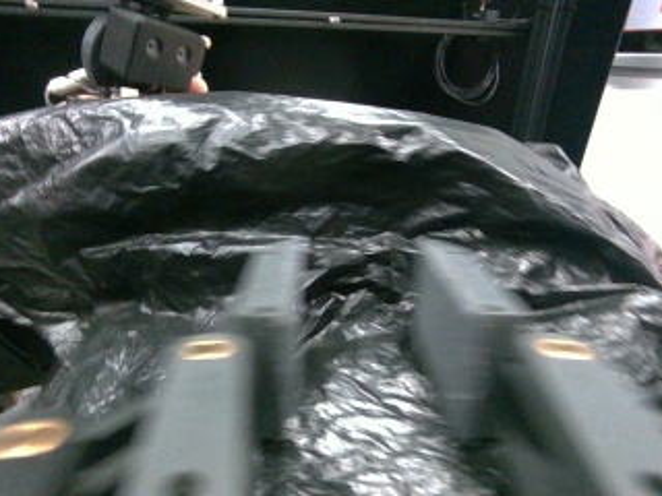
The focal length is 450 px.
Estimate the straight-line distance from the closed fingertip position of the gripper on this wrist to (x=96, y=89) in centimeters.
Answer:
17.5

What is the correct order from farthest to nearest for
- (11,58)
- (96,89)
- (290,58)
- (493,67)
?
(493,67) > (290,58) > (11,58) > (96,89)

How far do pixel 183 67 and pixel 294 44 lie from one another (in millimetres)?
1166

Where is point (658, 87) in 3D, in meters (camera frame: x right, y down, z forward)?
(1.041, -0.509, 1.438)

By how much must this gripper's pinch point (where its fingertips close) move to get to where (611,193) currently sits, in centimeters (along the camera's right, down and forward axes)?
(100.4, -20.4, 152.0)

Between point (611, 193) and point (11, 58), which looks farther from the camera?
point (611, 193)

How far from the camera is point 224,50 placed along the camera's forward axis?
48.03 inches

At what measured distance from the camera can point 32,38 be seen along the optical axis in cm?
104.9

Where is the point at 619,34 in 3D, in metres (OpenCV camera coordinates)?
(0.828, -0.615, 1.298)

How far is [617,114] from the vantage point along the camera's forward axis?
5.162ft

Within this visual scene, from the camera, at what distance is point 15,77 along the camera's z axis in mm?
1074

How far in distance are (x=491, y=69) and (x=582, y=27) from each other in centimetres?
28.5

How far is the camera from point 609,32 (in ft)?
4.31

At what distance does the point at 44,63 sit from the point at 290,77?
63.4 centimetres

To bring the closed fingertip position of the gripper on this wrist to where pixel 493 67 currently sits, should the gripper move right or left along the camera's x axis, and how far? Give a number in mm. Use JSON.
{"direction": "right", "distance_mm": 549}

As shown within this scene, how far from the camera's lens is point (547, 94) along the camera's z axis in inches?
57.48

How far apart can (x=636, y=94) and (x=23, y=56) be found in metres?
1.81

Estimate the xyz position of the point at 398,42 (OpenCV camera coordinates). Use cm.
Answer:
(20.8, -64.0, 139.6)

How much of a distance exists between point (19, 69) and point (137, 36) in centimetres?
115.1

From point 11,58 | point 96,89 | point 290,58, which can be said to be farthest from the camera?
point 290,58

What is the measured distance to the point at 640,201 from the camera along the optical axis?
1.54 meters

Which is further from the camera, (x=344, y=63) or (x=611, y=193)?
(x=611, y=193)

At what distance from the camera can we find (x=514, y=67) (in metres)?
1.51

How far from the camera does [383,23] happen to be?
1.30 m

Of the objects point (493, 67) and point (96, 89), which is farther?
point (493, 67)

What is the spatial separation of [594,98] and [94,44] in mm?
1537
